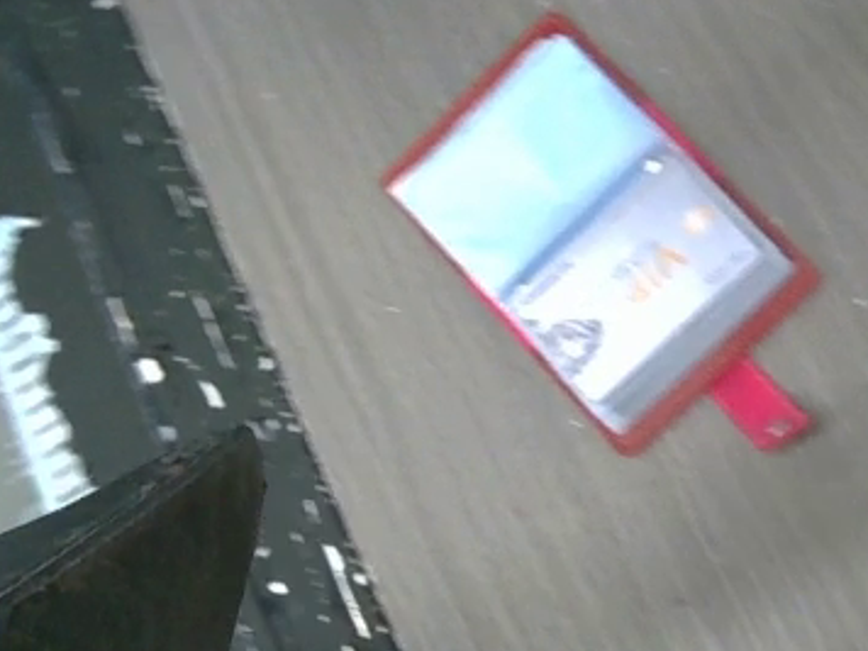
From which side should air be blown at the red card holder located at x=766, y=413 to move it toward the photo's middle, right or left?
right
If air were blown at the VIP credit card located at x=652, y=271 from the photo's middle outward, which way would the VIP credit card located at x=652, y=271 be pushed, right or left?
right
